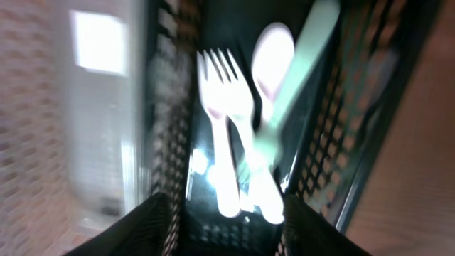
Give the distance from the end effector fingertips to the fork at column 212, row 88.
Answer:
117 millimeters.
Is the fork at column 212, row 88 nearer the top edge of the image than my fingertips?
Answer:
Yes.
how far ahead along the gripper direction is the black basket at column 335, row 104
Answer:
82 millimeters.
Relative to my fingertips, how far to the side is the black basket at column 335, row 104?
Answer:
77 millimeters to the right.
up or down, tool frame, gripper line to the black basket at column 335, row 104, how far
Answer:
19 millimeters up.
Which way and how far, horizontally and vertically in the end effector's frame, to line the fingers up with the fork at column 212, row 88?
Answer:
12 millimeters to the left / 21 millimeters up.
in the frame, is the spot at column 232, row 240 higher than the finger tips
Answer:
No.
